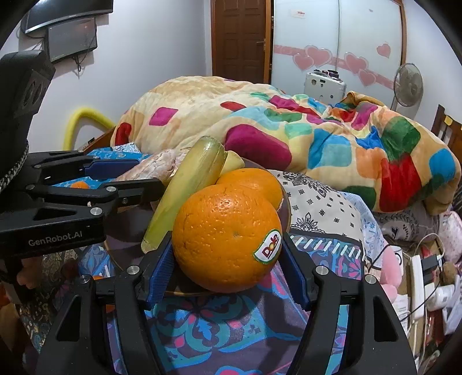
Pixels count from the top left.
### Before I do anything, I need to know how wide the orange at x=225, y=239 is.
My estimate is 6.2 cm.

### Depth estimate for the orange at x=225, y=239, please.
I'd estimate 8.5 cm.

